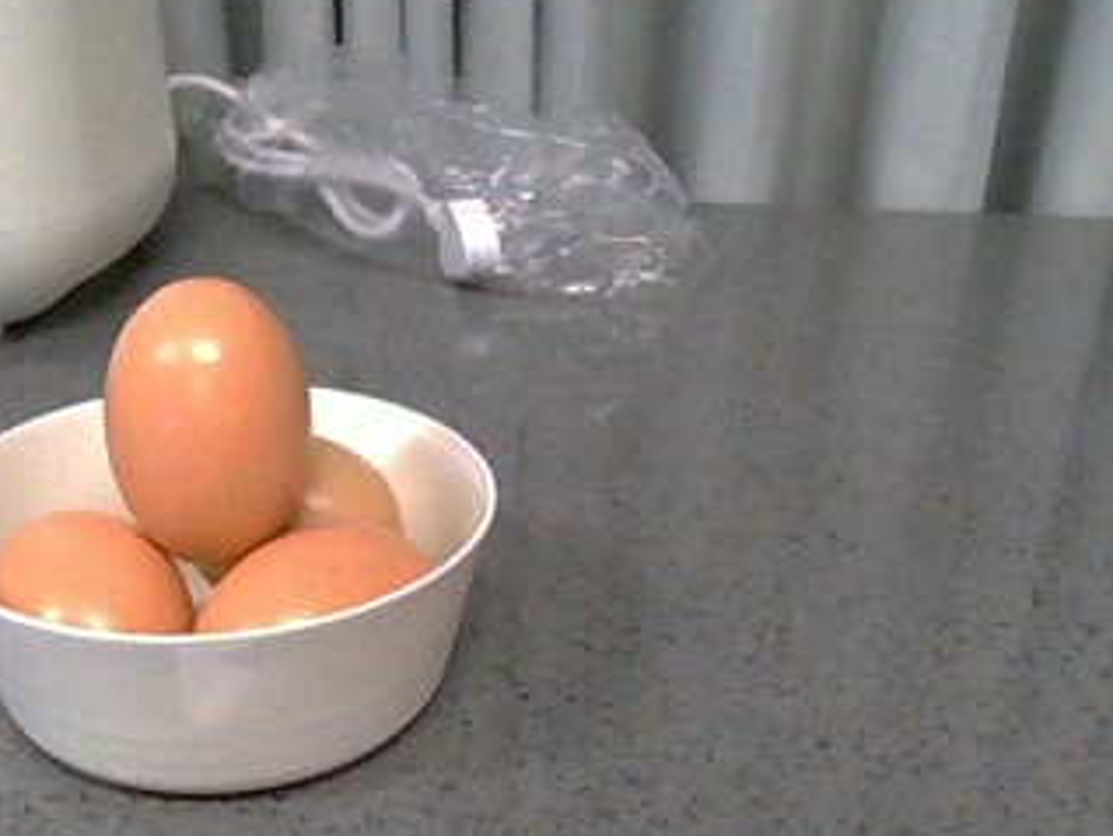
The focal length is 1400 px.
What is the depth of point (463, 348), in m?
0.51
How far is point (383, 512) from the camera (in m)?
0.32
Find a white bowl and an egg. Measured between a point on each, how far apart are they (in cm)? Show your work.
White bowl: at (257, 708), depth: about 26.1 cm
Egg: at (204, 404), depth: about 27.6 cm
Gap in the image plane: about 6.1 cm
Depth gap = 27.6 - 26.1 = 1.5 cm
Distance = sqrt(gap in the image plane^2 + depth gap^2) = sqrt(6.1^2 + 1.5^2) = 6.3 cm
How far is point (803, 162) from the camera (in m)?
0.71
